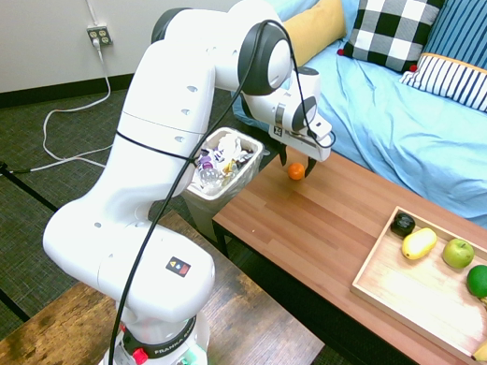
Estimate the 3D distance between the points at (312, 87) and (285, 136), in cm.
21.2
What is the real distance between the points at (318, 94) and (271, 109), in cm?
14.6
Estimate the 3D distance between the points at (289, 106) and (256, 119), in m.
0.103
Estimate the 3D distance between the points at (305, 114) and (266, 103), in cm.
9.9
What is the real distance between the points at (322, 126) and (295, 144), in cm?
10.9
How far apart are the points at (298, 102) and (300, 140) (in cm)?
19.9
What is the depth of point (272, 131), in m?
1.133
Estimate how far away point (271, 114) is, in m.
0.916
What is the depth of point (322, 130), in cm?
101.1
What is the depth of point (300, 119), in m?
0.896
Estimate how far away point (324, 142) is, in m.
1.024
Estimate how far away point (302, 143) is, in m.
1.073
